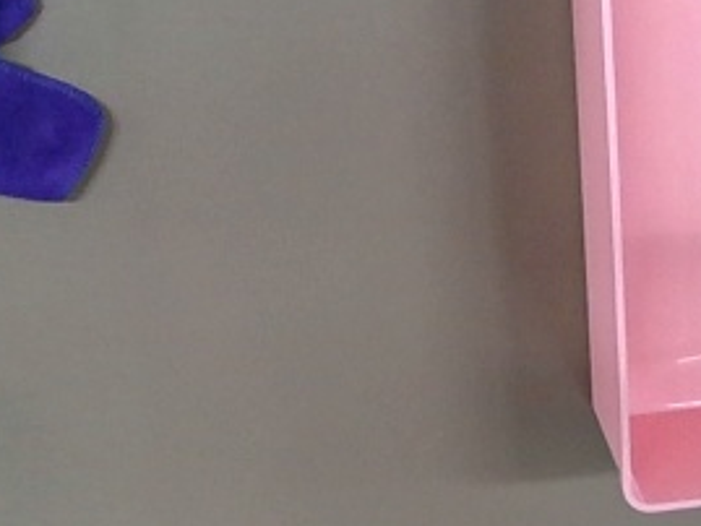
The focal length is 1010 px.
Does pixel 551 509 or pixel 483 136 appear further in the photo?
pixel 551 509

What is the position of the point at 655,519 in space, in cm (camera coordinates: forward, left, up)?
(63.2, -19.1, -16.1)

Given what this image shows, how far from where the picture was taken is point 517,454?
0.62m

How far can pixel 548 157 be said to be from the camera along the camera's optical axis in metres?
0.57

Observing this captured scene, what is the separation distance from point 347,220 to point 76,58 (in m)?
0.18

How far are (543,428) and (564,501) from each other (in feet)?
0.17

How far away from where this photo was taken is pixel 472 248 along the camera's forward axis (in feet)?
1.93

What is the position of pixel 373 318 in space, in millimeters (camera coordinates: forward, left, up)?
(597, -14, -33)

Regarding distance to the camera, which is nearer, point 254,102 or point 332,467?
point 254,102

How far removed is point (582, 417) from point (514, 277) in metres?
0.10

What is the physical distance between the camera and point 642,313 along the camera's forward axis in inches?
23.53

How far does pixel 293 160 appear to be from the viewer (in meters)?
0.57

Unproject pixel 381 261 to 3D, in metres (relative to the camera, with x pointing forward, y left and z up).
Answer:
(0.589, -0.018, 0.001)

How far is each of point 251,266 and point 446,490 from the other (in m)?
0.19

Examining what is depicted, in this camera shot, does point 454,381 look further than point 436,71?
Yes

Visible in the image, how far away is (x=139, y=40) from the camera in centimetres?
55.6

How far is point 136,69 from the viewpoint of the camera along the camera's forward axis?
0.56 meters

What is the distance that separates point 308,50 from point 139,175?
0.12 metres

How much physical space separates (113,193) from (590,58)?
0.27 m

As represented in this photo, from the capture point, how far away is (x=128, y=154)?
0.57m

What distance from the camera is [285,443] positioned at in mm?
616
